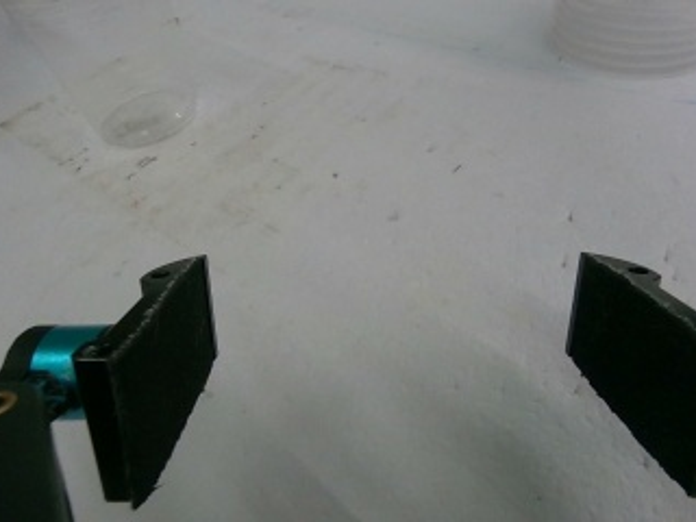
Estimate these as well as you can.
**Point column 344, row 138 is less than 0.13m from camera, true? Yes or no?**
No

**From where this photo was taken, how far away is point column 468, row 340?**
About 0.127m

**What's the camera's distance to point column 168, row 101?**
About 0.226m

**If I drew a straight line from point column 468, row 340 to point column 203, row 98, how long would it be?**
About 0.171m

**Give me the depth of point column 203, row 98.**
About 0.224m

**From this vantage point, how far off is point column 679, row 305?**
About 0.073m

